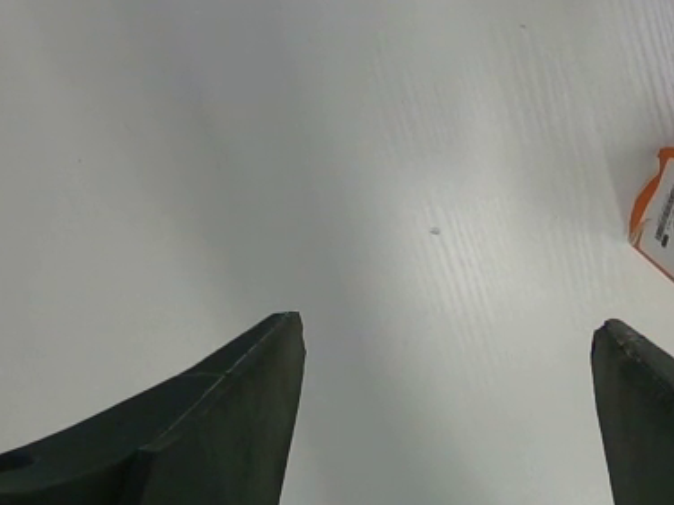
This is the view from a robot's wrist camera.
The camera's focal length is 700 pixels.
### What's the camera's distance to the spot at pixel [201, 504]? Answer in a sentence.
Measured from the camera, the spot at pixel [201, 504] is 96 millimeters away.

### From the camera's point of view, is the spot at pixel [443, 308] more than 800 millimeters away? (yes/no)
No

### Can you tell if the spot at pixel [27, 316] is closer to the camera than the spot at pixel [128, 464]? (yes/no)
No

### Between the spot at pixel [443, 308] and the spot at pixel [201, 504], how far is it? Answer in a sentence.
As the crow flies, the spot at pixel [201, 504] to the spot at pixel [443, 308] is 275 millimeters.

